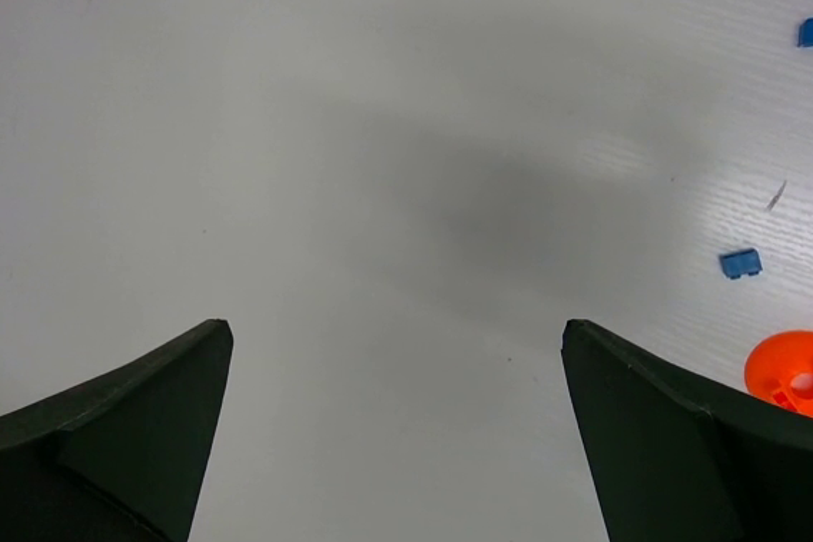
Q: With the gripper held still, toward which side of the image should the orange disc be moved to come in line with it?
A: left
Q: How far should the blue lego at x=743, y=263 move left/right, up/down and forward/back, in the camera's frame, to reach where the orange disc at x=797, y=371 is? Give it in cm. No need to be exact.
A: right by 3 cm; down by 5 cm; back by 0 cm
